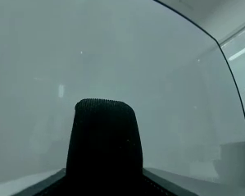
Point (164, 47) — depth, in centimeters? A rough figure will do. 28
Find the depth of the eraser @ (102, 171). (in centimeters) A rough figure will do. 9
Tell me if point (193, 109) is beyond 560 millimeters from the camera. nope
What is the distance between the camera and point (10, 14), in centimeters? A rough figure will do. 14
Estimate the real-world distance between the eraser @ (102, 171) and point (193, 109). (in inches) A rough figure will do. 9
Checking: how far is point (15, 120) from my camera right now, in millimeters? 101
